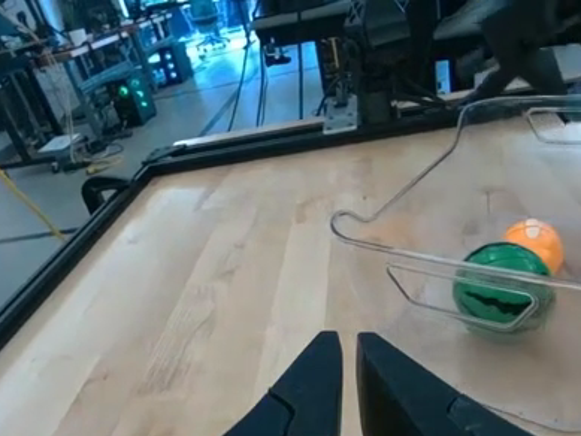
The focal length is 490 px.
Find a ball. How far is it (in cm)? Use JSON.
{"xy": [530, 233], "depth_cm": 37.0}
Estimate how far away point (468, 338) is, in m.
0.336
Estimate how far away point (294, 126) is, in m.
0.784
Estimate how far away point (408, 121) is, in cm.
69.4
